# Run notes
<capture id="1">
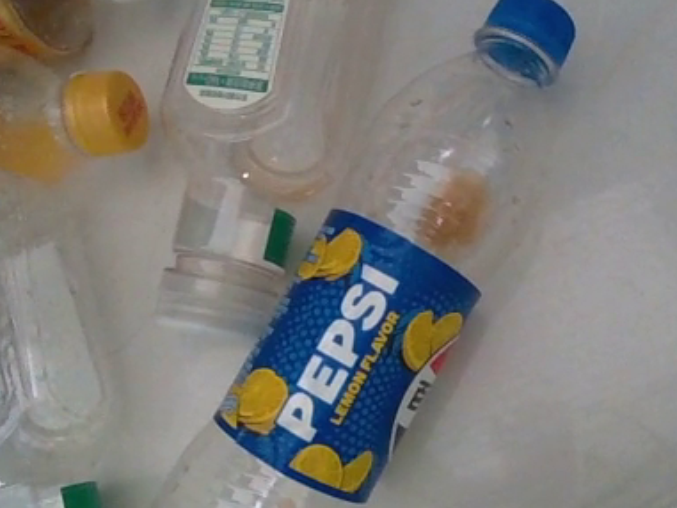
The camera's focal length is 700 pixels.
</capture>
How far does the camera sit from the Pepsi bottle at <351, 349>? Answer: About 0.200 meters from the camera.
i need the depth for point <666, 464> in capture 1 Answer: Point <666, 464> in capture 1 sits about 0.221 meters away.
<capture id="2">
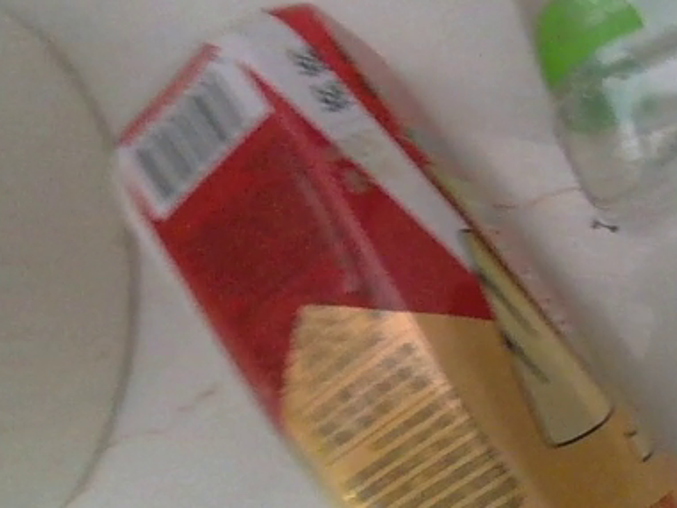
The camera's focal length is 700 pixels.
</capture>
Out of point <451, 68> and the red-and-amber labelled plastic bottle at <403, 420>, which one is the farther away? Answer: The farther one is point <451, 68>.
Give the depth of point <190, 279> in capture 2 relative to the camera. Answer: 0.147 meters.
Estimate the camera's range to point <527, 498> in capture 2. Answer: Approximately 0.115 meters.
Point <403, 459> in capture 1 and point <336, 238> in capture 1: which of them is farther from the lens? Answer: Point <403, 459> in capture 1 is more distant.
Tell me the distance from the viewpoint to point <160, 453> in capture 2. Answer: I'd say 0.229 meters.
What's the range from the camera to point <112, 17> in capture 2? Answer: Somewhere near 0.246 meters.
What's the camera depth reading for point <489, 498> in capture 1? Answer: That's 0.234 meters.
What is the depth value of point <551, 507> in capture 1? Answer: That's 0.227 meters.
